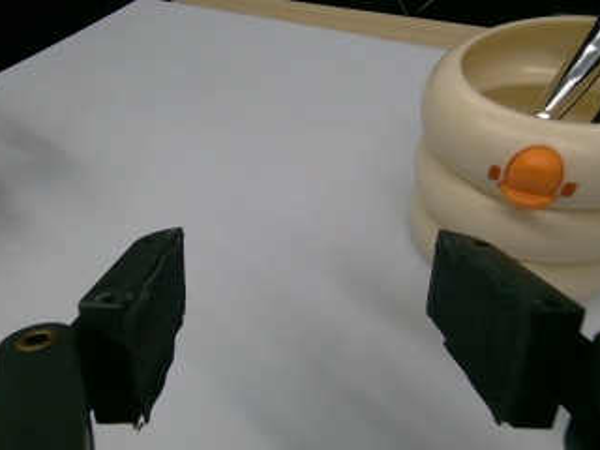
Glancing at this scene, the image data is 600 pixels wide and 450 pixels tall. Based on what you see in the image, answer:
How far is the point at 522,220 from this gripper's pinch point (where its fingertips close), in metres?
0.10

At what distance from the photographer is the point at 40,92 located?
431mm

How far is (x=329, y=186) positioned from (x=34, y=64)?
45.3cm

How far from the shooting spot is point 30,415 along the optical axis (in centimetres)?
4.8

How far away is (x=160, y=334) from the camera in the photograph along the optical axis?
0.08 metres

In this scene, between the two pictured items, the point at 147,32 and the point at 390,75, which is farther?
the point at 147,32

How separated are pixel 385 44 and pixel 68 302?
0.34 m

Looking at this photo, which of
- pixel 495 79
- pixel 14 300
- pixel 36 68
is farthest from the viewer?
pixel 36 68

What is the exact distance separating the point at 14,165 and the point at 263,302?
11.08 inches

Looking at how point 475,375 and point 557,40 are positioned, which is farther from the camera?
point 557,40

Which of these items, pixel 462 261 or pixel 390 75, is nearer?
pixel 462 261

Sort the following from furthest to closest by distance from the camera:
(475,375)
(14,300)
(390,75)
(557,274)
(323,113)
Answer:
1. (390,75)
2. (323,113)
3. (14,300)
4. (557,274)
5. (475,375)

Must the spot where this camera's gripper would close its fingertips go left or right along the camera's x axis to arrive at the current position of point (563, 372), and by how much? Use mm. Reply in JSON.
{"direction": "right", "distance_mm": 44}

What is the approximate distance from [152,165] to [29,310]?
135 mm

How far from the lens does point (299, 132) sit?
31.5 centimetres

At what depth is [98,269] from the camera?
0.821ft

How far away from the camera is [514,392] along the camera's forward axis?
7.3 centimetres

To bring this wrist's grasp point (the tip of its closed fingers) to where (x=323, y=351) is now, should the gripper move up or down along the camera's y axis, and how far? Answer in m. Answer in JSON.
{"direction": "down", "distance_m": 0.054}

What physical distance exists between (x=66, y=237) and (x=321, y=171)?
0.605 ft

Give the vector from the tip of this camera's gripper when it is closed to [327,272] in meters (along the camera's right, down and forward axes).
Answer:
(0.015, 0.020, 0.114)

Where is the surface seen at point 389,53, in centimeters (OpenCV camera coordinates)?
(8.0, -15.6, 37.6)

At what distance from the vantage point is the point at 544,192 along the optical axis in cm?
14.2

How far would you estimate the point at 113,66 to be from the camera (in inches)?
17.52

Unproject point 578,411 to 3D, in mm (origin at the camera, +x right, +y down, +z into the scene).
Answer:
(43, 29, 67)

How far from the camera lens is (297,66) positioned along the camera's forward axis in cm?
38.4

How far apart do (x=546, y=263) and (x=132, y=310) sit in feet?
0.55

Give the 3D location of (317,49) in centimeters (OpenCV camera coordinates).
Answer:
(1.7, -17.2, 40.0)
